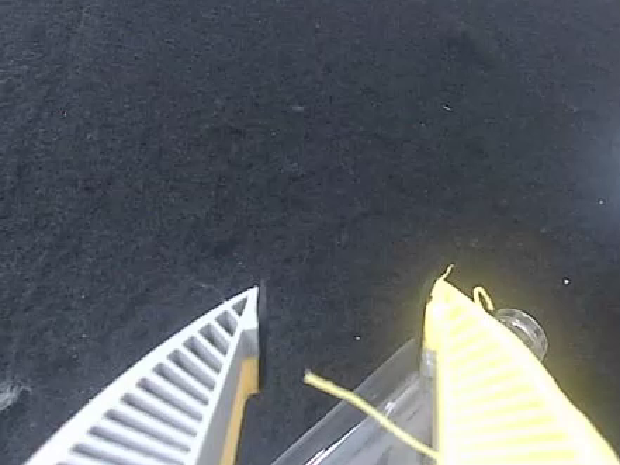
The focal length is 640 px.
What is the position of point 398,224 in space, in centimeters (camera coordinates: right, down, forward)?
(3.4, -0.3, 24.2)

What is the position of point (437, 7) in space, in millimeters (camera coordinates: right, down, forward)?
(66, -116, 325)

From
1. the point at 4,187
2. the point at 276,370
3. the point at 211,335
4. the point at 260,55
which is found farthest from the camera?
the point at 260,55

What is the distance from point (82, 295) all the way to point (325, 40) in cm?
16.5

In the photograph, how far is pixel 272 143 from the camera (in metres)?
0.260

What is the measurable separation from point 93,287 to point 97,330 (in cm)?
1.6

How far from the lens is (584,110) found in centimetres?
28.8

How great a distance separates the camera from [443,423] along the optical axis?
95 mm

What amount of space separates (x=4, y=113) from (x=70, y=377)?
120 millimetres

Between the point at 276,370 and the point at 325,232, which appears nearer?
the point at 276,370

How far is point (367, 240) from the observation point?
0.236m

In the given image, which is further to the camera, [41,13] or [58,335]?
[41,13]

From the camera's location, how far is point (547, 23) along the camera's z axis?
0.326 metres

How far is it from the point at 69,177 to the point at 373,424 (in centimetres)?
14.1

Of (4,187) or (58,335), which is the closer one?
(58,335)

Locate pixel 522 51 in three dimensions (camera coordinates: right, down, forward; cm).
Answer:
(10.5, -8.9, 31.0)

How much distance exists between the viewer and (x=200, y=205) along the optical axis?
239 millimetres

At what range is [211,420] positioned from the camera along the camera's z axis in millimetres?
91

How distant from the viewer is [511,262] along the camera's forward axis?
9.27 inches

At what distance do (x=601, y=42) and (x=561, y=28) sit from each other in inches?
0.82

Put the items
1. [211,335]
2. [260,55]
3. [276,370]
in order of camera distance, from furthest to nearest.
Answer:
[260,55], [276,370], [211,335]

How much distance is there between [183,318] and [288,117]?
102 mm

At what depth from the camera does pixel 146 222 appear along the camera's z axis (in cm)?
23.2
